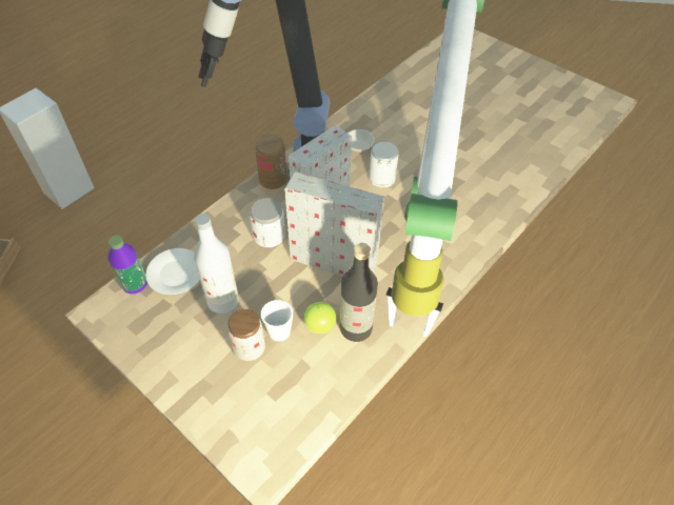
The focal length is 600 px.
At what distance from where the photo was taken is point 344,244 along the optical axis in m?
1.384

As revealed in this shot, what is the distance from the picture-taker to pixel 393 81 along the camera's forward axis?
1.956 m

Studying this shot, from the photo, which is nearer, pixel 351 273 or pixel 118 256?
pixel 351 273

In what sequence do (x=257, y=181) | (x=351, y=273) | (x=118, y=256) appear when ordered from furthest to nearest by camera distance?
(x=257, y=181) → (x=118, y=256) → (x=351, y=273)

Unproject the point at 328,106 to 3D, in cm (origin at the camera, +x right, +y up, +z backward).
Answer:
(-2.5, 39.7, -163.4)

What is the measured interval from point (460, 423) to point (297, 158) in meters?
1.228

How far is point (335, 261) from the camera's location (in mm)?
1449

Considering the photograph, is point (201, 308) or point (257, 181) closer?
point (201, 308)

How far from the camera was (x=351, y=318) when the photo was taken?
129.8 centimetres

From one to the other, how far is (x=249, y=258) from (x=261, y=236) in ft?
0.223

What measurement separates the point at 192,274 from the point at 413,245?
2.358 ft

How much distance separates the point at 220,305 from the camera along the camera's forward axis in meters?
1.387

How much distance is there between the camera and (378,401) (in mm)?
2203

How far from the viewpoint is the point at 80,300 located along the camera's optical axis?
2.445 m

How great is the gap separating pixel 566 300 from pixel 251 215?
155.2 cm

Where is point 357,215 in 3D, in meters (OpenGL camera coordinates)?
(0.043, 0.080, -1.288)

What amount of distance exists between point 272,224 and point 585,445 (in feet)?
4.654

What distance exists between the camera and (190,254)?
150.5 centimetres

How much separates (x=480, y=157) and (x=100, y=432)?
1.600m

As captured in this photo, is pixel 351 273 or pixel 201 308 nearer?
pixel 351 273

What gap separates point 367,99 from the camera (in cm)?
190.0

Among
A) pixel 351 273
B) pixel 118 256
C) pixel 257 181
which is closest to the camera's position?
pixel 351 273

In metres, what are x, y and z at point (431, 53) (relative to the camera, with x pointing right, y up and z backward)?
(0.319, 0.678, -2.052)
